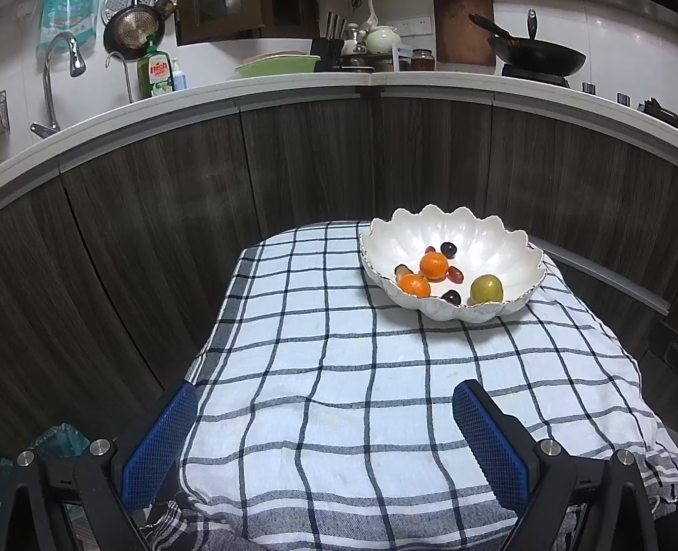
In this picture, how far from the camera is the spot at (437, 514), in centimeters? 19.1 cm
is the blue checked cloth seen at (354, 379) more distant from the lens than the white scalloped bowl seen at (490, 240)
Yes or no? No
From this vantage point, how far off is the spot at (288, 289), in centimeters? 47.5 cm
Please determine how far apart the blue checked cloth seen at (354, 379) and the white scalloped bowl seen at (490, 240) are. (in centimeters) 35.6 cm
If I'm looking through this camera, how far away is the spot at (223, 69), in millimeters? 971 mm
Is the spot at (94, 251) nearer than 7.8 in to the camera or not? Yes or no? No
